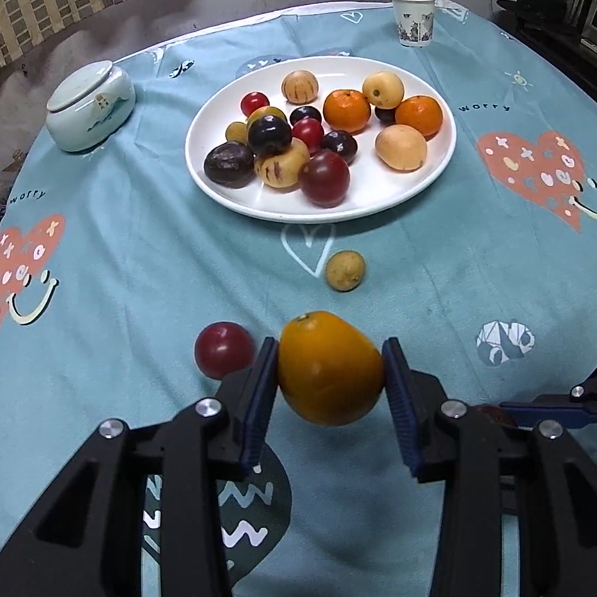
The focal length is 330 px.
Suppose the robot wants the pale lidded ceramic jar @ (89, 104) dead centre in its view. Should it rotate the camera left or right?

Left.

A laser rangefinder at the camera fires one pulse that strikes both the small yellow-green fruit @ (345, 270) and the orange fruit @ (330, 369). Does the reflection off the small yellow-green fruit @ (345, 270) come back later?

Yes.

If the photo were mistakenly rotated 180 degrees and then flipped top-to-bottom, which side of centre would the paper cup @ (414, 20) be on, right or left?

Left.

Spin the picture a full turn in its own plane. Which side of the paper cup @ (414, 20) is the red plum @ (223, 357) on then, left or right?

Left.

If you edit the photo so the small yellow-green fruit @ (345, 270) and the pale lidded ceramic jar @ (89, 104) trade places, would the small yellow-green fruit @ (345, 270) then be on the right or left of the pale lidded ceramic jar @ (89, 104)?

Left.

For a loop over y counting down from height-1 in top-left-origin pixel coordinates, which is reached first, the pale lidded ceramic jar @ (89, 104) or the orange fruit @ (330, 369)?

The orange fruit.

